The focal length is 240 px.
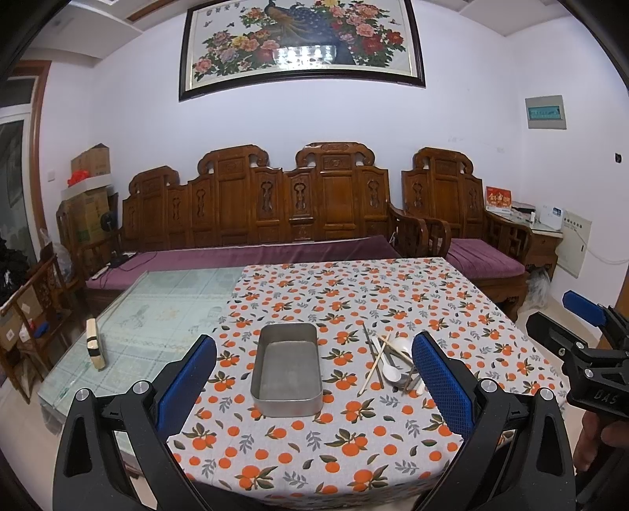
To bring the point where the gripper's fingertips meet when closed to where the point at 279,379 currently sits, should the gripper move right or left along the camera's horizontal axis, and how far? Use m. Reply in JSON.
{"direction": "left", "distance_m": 0.069}

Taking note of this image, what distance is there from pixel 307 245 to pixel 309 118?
2.848ft

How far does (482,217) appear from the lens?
4.923 ft

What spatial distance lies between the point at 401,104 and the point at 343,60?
0.520 meters

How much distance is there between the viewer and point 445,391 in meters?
0.077

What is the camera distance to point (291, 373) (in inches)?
17.98

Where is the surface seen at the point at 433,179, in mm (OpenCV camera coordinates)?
(844, -621, 1484)

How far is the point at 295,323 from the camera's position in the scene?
1.738ft

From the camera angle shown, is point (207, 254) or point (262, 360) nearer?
point (262, 360)

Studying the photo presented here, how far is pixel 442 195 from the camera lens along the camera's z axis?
59.33 inches

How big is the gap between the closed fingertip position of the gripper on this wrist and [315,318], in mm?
510

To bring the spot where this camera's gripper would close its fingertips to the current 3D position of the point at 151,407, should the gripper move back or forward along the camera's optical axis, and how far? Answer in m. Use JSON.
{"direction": "back", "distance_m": 0.072}

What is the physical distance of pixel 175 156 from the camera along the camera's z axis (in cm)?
146.7

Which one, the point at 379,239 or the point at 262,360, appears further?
the point at 379,239

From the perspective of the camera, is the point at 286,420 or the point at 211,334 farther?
the point at 211,334

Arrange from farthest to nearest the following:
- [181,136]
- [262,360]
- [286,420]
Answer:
[181,136] → [262,360] → [286,420]

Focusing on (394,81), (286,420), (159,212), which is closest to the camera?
(286,420)

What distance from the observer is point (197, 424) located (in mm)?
329

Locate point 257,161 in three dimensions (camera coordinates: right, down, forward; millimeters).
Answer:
(-380, -713, 1489)

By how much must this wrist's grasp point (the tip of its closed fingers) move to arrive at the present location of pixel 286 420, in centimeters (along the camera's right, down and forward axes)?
(-4.7, 22.9, 22.5)

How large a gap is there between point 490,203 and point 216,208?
2.076m

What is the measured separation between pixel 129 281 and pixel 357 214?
1491 mm

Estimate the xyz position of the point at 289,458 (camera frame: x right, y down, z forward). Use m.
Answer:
(-0.039, 0.295, 0.287)

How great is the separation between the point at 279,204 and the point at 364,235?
1.957ft

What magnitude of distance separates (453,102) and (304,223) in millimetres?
1502

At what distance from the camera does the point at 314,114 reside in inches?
54.66

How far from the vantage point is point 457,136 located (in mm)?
1393
